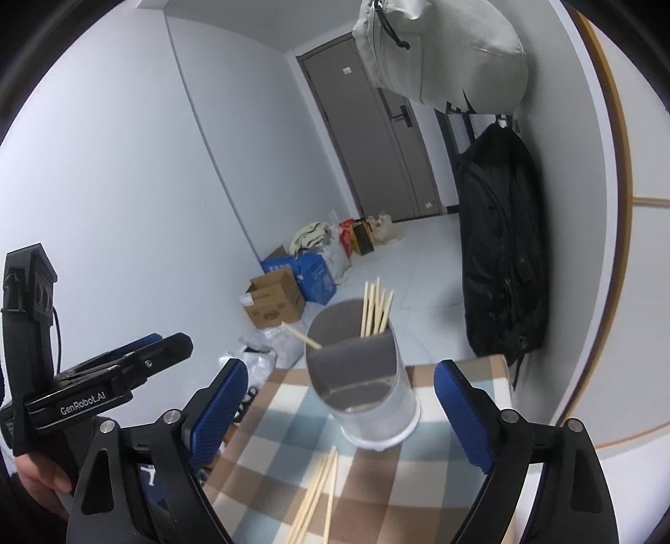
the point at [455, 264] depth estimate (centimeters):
141.4
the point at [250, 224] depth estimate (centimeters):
139.5
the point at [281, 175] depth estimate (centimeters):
166.9
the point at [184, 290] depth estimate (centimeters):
100.1
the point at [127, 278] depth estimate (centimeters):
75.7
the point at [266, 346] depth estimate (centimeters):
122.3
